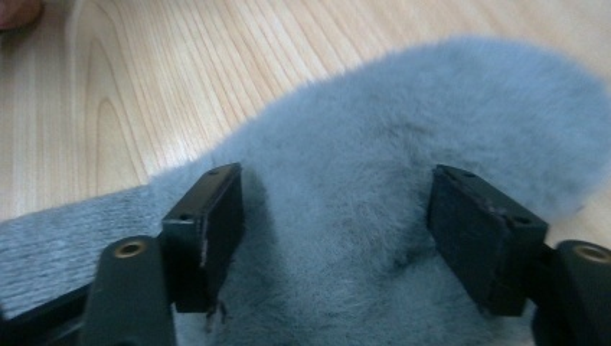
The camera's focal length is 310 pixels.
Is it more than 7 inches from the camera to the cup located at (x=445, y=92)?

Can't see any cup.

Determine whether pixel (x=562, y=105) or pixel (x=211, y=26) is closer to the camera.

Pixel (x=562, y=105).

